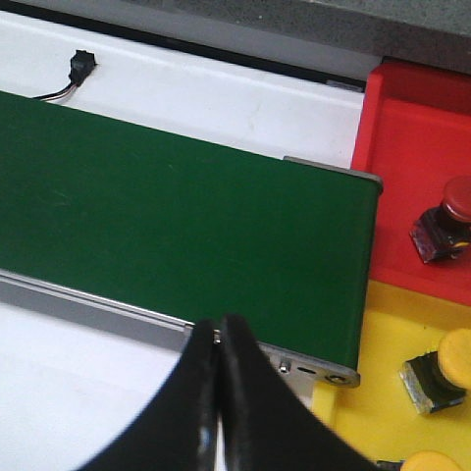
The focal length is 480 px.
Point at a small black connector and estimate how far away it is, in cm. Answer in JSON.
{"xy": [83, 61], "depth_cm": 51.8}
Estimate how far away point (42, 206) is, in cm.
35.1
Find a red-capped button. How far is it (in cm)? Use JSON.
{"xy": [469, 201], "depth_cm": 35.6}
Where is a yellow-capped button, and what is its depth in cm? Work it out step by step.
Pixel: (469, 358)
Edges: (470, 329), (470, 390)
Apparent span = 390 − 329 = 61 px
Real span ≈ 3.7 cm
Depth = focal length × real span ÷ apparent span = 480 × 3.7 ÷ 61 = 29.1 cm
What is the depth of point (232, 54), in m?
0.536
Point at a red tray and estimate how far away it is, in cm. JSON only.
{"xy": [434, 125], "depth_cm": 49.7}
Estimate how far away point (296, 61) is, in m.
0.519
